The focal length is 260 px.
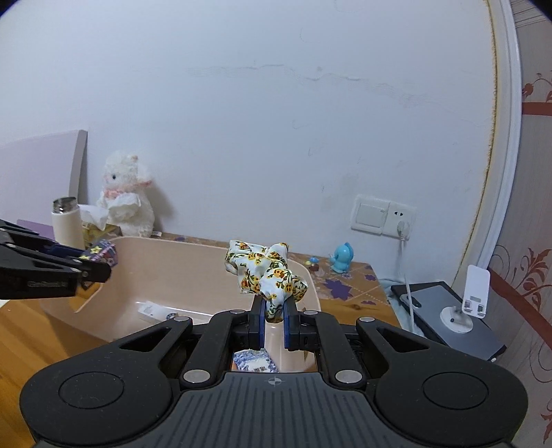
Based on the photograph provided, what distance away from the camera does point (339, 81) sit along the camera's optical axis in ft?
1.660

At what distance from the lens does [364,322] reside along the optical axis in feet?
0.291

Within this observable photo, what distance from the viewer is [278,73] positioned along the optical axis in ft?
1.666

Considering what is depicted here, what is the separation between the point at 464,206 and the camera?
594mm

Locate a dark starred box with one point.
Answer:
[102,253]

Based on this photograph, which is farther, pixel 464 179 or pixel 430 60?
pixel 464 179

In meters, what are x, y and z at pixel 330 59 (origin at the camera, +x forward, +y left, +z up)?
(0.486, -0.126, 0.426)

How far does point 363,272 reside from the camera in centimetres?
61.9

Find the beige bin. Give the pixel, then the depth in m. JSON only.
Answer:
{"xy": [193, 262], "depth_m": 0.362}

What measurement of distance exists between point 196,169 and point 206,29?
0.378 metres

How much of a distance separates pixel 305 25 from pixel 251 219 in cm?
51.8

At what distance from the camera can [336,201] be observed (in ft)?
2.033

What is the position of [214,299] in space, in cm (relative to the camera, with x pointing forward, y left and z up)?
(37.9, 9.5, -8.9)

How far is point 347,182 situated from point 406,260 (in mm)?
288

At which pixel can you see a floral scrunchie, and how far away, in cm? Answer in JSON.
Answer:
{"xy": [267, 272], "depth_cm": 13.7}

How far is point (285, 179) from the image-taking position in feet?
1.989

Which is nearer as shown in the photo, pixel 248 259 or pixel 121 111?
pixel 248 259

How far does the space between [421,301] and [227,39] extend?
2.661 feet

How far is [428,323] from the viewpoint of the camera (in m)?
0.493

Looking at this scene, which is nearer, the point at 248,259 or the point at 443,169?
the point at 248,259
